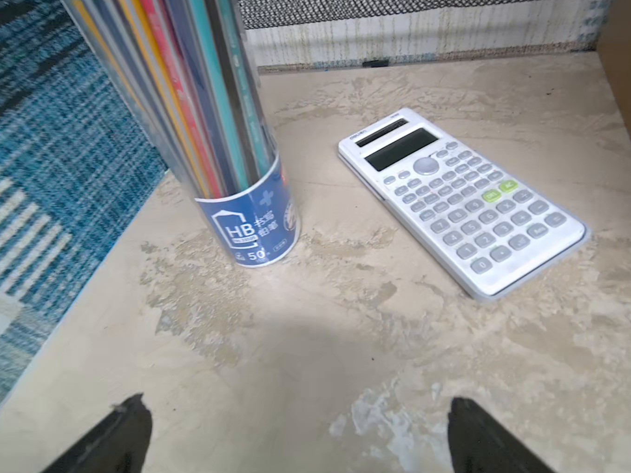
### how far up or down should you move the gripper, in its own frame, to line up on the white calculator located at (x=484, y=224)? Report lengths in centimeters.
Shift 0.6 cm up to line up.

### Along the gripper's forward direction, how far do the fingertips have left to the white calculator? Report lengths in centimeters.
Still 11.6 cm.

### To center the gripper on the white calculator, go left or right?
Easy: right.

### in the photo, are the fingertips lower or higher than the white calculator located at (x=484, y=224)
The fingertips are lower in the photo.

